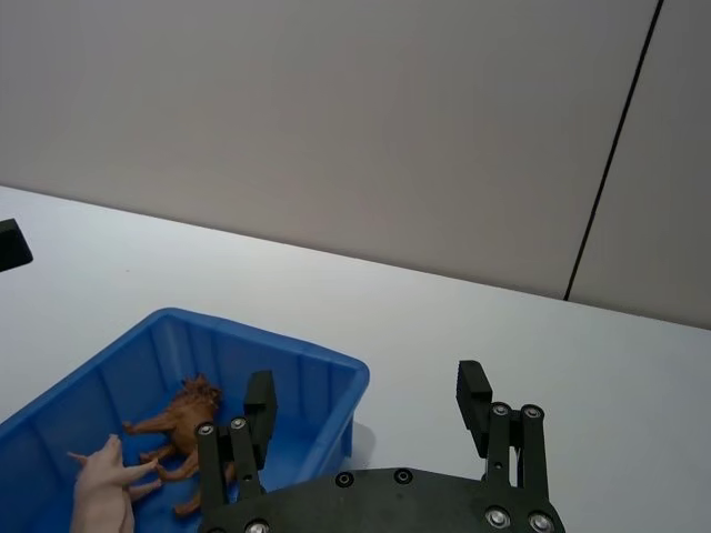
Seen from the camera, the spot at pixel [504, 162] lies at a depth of 46.1 centimeters.
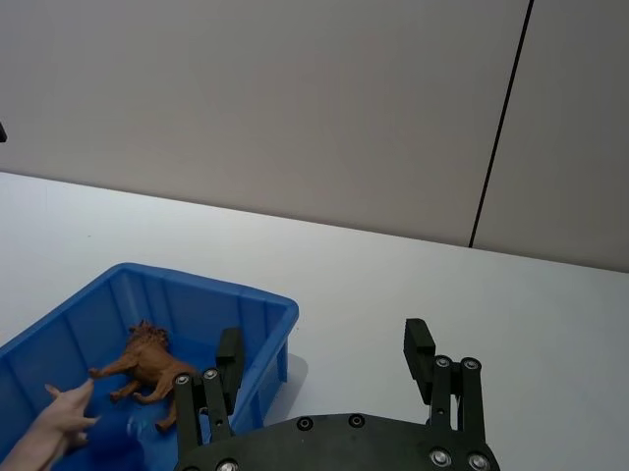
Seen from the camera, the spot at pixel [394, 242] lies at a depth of 52.7 centimeters.
